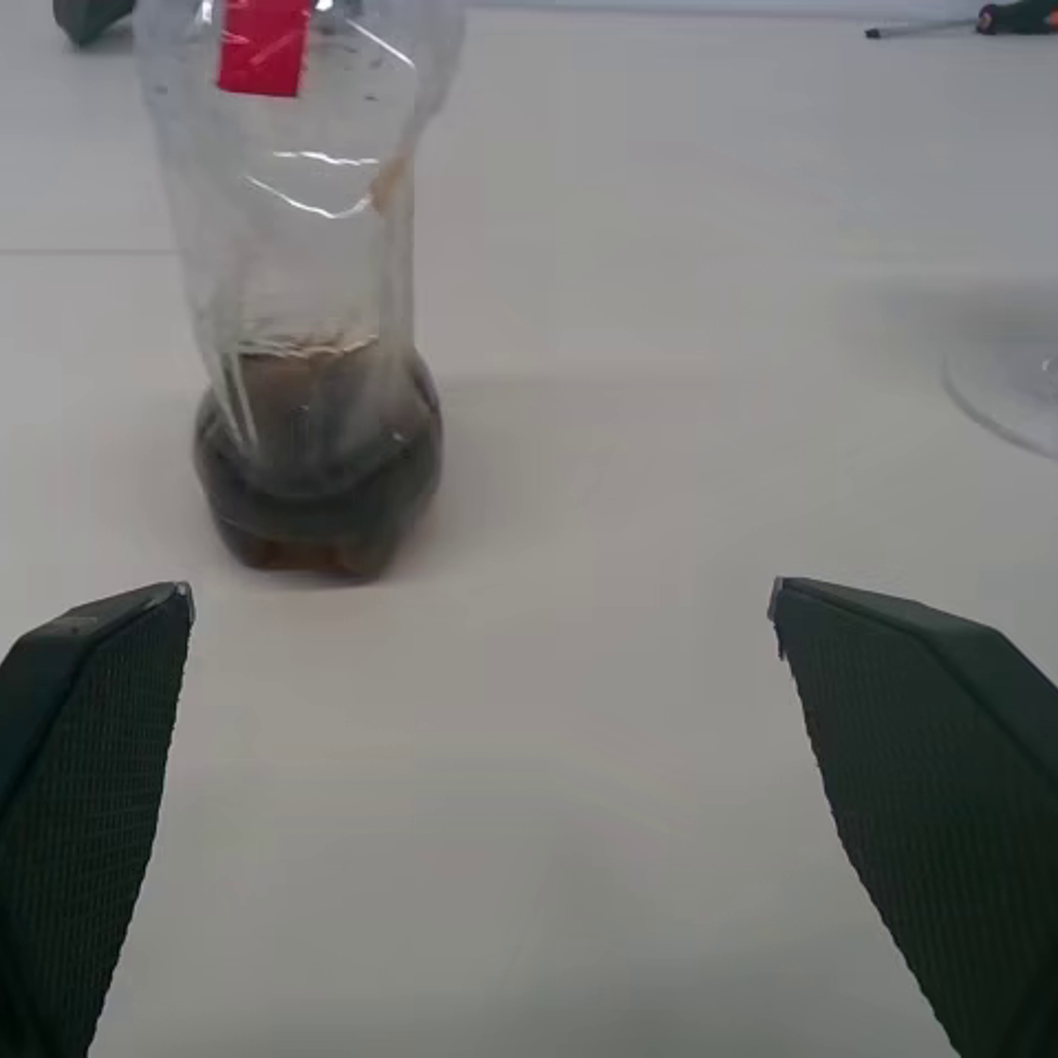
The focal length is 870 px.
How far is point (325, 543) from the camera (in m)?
0.192
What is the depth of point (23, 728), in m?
0.065
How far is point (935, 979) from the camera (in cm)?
7.1
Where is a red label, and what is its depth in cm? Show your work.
Location: (265, 31)
Endpoints: (223, 42), (304, 49)
Span in the image = √((304 - 223)² + (49 - 42)²) = 81 px
Physical span ≈ 1.2 cm
Distance from the camera = focal length × physical span / span in the image = 870 × 1.2 / 81 = 12.9 cm
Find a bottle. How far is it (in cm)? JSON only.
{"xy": [294, 109], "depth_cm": 13.8}
